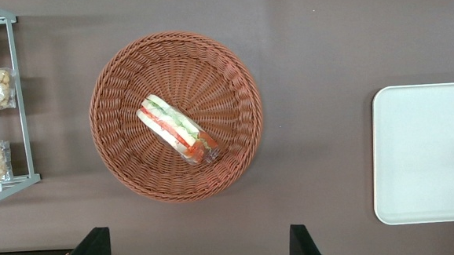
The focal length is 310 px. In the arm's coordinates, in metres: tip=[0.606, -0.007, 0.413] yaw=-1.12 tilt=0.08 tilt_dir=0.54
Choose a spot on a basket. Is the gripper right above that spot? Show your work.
Basket: at (124, 83)
Where the gripper would land: (214, 127)
Offset right in the image ~ -0.163 m
Offset up in the image ~ 0.082 m
Image right, in the arm's axes = (cos(yaw), sin(yaw)) = (cos(-1.12), sin(-1.12)) = (0.436, -0.900)
Image up, in the arm's axes = (-sin(yaw), cos(yaw)) = (0.900, 0.436)
Move = offset right * image right + offset up * image up = -0.163 * (0.436, -0.900) + 0.082 * (0.900, 0.436) = (0.003, 0.182) m
Target = tip + move = (0.606, -0.007) + (0.003, 0.182) = (0.609, 0.175) m
Distance to move = sqrt(0.003**2 + 0.182**2) = 0.182 m
Lined up (within 0.02 m)? 0.182 >= 0.02, so no
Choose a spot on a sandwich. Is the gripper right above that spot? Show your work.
Sandwich: at (178, 129)
Where the gripper would land: (214, 127)
Offset right in the image ~ -0.055 m
Offset up in the image ~ 0.009 m
Image right, in the arm's axes = (cos(yaw), sin(yaw)) = (cos(-1.12), sin(-1.12)) = (0.436, -0.900)
Image up, in the arm's axes = (-sin(yaw), cos(yaw)) = (0.900, 0.436)
Move = offset right * image right + offset up * image up = -0.055 * (0.436, -0.900) + 0.009 * (0.900, 0.436) = (-0.016, 0.053) m
Target = tip + move = (0.606, -0.007) + (-0.016, 0.053) = (0.590, 0.046) m
Distance to move = sqrt((-0.016)**2 + 0.053**2) = 0.055 m
Lined up (within 0.02 m)? 0.055 >= 0.02, so no
